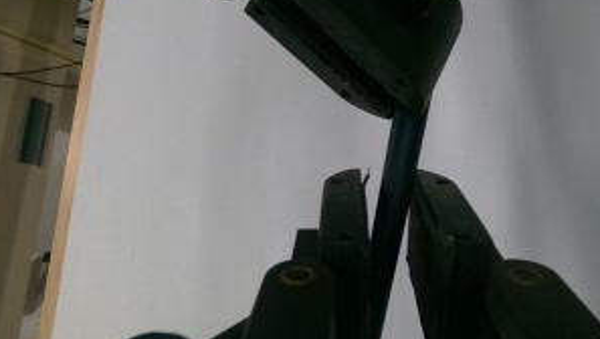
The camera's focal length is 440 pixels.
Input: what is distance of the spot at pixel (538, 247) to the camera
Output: around 14.1 centimeters
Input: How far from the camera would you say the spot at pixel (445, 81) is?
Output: around 18.2 centimeters
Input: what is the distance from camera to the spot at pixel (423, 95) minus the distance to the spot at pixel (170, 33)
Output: around -28.0 centimeters
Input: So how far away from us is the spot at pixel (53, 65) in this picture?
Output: around 153.1 centimeters
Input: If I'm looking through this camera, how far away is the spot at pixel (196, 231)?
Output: around 28.2 centimeters
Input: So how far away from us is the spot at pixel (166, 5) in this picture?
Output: around 38.7 centimeters
